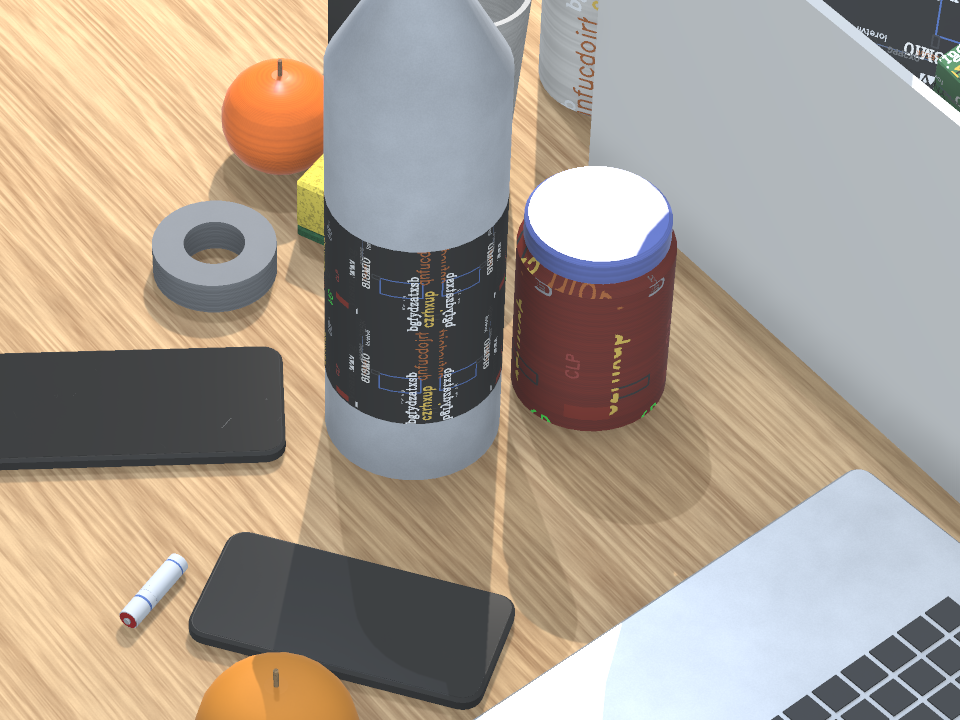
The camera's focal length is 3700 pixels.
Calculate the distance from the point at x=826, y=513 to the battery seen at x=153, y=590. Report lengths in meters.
0.33 metres.
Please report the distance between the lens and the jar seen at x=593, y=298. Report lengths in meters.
1.79 metres.
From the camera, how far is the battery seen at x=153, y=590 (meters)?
1.76 metres.
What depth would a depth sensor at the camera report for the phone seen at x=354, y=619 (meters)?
1.76 metres.
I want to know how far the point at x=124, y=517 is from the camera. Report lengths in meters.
1.81 metres.
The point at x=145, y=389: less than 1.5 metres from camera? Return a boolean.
False
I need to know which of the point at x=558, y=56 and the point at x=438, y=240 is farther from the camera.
The point at x=558, y=56.
